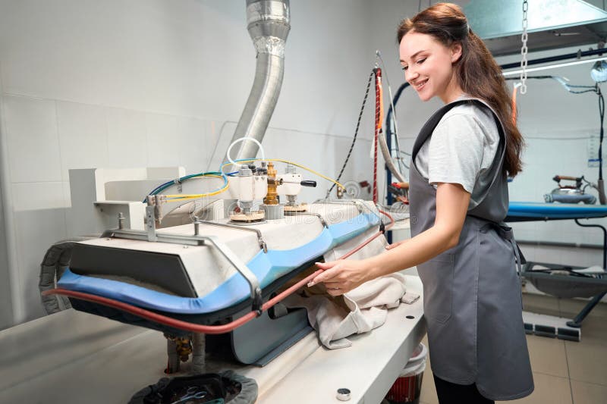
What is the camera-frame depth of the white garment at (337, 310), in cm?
111.1
